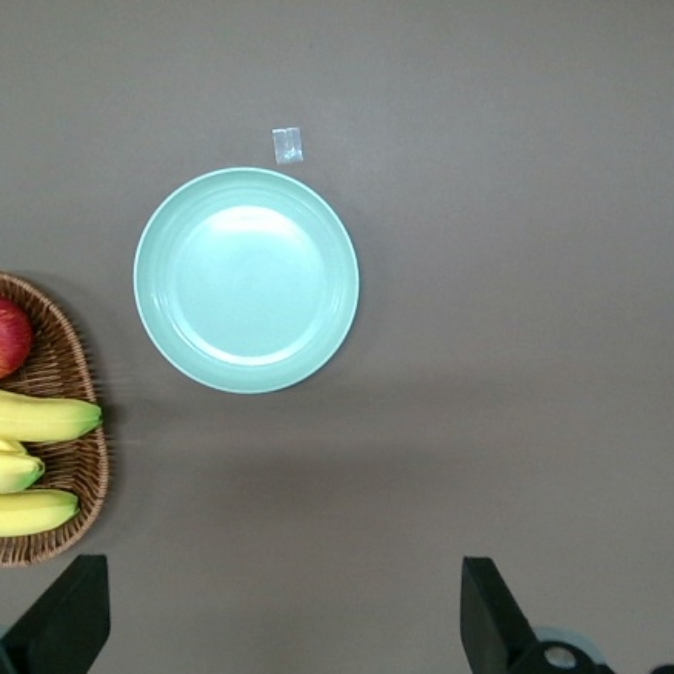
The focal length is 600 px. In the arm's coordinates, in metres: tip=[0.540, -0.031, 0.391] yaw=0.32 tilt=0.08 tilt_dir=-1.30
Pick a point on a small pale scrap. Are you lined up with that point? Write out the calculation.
Small pale scrap: pixel (288, 146)
Spot straight below the gripper: (315, 340)
Offset right in the image ≈ -0.020 m
Offset up in the image ≈ 0.171 m
Image right, in the arm's axes = (cos(yaw), sin(yaw)) = (cos(0.32), sin(0.32)) = (0.949, 0.315)
Image up, in the arm's axes = (-sin(yaw), cos(yaw)) = (-0.315, 0.949)
Move = offset right * image right + offset up * image up = -0.020 * (0.949, 0.315) + 0.171 * (-0.315, 0.949) = (-0.073, 0.156) m
New position = tip + move = (0.540, -0.031) + (-0.073, 0.156) = (0.467, 0.125) m
Distance to move = sqrt((-0.073)^2 + 0.156^2) = 0.172 m
Lined up (within 0.02 m)? 0.172 >= 0.02, so no
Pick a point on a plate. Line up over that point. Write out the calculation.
Plate: pixel (246, 280)
Spot straight below the gripper: (315, 340)
Offset right in the image ≈ -0.060 m
Offset up in the image ≈ 0.054 m
Image right, in the arm's axes = (cos(yaw), sin(yaw)) = (cos(0.32), sin(0.32)) = (0.949, 0.315)
Image up, in the arm's axes = (-sin(yaw), cos(yaw)) = (-0.315, 0.949)
Move = offset right * image right + offset up * image up = -0.060 * (0.949, 0.315) + 0.054 * (-0.315, 0.949) = (-0.074, 0.032) m
New position = tip + move = (0.540, -0.031) + (-0.074, 0.032) = (0.466, 0.001) m
Distance to move = sqrt((-0.074)^2 + 0.032^2) = 0.081 m
Lined up to begin with (within 0.02 m)? 0.081 >= 0.02, so no
